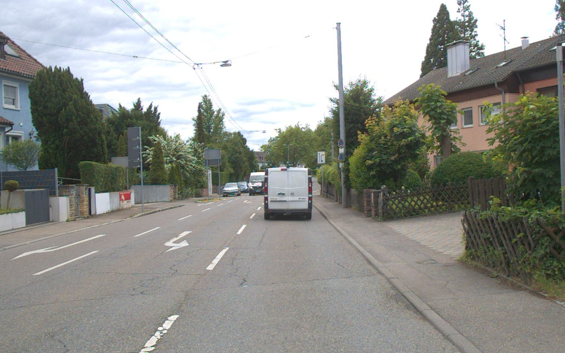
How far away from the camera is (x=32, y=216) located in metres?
20.1

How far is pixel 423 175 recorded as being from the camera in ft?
105

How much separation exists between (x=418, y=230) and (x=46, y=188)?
15111 millimetres

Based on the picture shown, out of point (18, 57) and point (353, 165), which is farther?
point (18, 57)

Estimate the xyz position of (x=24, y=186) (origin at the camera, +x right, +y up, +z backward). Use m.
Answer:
(-10.40, -0.40, -22.06)

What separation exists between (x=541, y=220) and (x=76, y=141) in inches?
1053

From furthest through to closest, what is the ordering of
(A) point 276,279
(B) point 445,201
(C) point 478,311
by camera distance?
(B) point 445,201, (A) point 276,279, (C) point 478,311

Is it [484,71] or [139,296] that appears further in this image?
[484,71]

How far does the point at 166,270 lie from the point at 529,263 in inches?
225

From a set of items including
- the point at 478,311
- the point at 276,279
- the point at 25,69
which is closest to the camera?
the point at 478,311

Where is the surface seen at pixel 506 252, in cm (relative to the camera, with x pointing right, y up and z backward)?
(320, -104, -765)

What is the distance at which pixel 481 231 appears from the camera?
8688 millimetres

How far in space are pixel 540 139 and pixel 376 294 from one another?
3151 millimetres

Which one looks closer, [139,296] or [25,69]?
[139,296]

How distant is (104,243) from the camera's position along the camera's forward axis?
14.0 meters

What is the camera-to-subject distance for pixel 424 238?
42.1 feet

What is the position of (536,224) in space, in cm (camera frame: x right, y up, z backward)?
(325, -59, -683)

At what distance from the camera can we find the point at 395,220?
17052 mm

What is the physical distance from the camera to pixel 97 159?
2995 cm

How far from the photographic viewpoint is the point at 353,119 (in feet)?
87.7

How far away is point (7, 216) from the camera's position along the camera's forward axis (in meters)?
18.2

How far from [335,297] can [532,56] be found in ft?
91.2

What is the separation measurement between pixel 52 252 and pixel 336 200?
21714 millimetres
